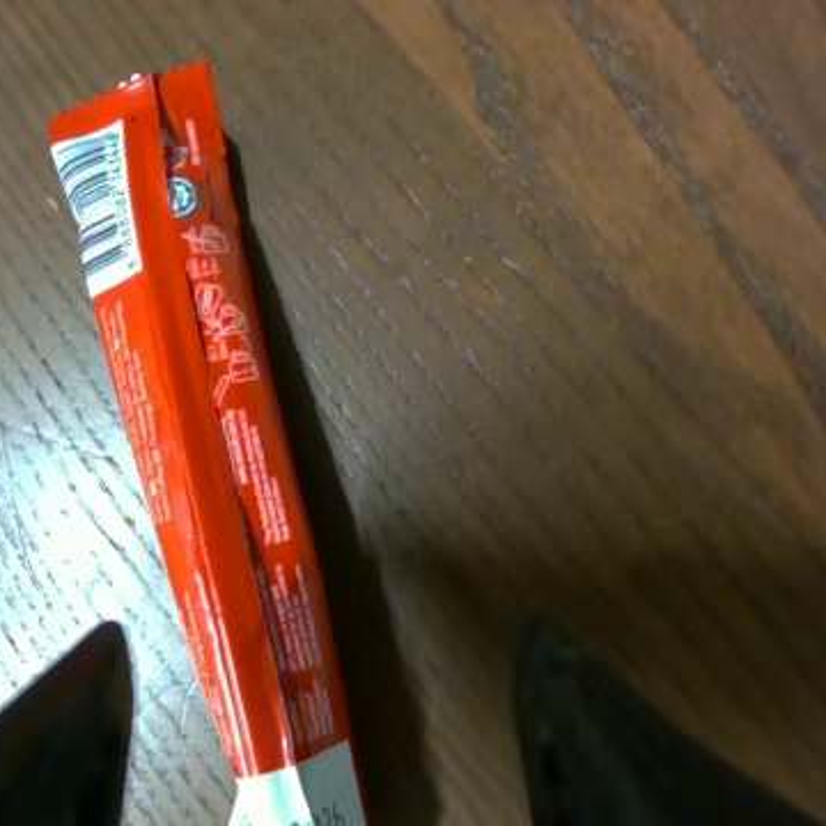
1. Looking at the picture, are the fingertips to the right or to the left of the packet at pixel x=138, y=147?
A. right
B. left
A
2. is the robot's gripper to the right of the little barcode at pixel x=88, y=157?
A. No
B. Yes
B
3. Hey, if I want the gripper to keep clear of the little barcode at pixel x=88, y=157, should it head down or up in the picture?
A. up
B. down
B
